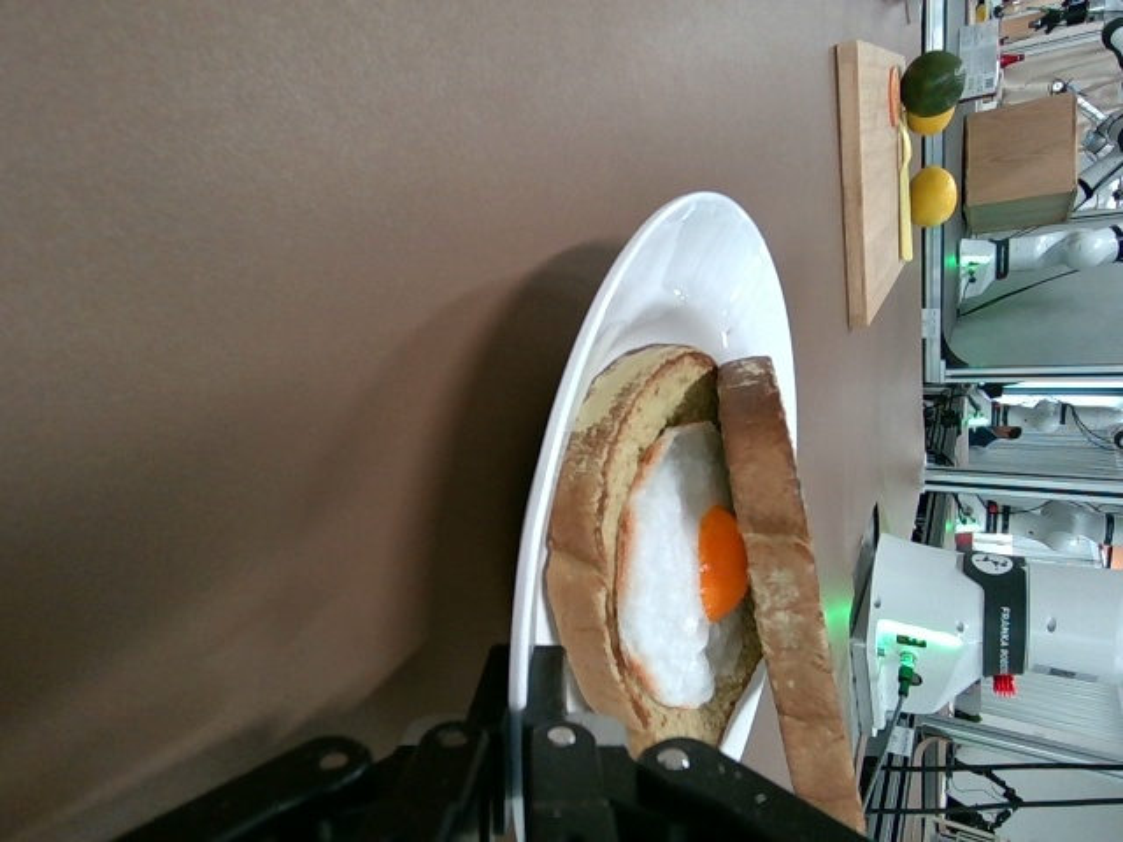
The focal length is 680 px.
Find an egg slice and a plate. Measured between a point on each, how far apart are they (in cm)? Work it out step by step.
Egg slice: pixel (679, 556), depth ~ 19.8 cm
Plate: pixel (692, 281), depth ~ 22.8 cm
Gap in the image plane ~ 8.7 cm
Depth gap = 22.8 - 19.8 = 3.0 cm
Straight-line distance = sqrt(gap in the image plane**2 + depth gap**2) = sqrt(8.7**2 + 3.0**2) = 9.2 cm
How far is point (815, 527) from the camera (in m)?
0.527
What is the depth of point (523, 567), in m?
0.134
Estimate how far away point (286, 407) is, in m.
0.129
